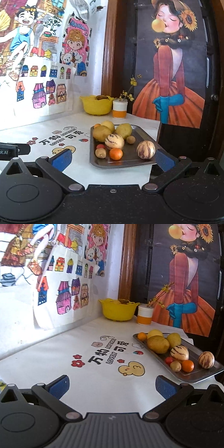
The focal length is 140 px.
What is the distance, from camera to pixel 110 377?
0.26 metres

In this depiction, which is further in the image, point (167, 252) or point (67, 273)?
point (167, 252)

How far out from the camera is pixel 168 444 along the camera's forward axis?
1.44 inches

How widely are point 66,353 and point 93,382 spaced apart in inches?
4.82

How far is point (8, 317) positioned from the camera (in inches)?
9.24

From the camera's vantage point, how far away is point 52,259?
310mm

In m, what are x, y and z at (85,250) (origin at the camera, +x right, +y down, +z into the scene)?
(-0.108, -0.350, 0.463)

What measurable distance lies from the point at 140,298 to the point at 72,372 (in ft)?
2.84

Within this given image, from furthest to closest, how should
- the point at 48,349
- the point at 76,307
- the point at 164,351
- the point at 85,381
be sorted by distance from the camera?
the point at 76,307
the point at 164,351
the point at 48,349
the point at 85,381

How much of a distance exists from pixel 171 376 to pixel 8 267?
17.31 inches

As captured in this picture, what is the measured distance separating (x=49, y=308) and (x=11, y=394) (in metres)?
0.34

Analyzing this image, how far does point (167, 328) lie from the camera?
69.3cm

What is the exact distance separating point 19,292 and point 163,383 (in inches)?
13.05

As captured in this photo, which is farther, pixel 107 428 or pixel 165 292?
pixel 165 292

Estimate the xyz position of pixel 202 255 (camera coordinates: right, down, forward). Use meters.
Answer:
(0.710, -0.651, 0.746)

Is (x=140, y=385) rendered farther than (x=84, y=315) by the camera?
No

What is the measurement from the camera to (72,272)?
419mm

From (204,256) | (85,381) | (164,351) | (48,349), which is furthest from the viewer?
(204,256)

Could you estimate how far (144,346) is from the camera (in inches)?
15.76

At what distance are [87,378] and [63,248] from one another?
1.248 feet

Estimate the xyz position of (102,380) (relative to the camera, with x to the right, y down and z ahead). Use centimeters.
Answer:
(-1.8, 8.5, 24.9)

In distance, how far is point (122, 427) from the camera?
0.160 feet

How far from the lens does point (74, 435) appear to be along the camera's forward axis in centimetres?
4.2
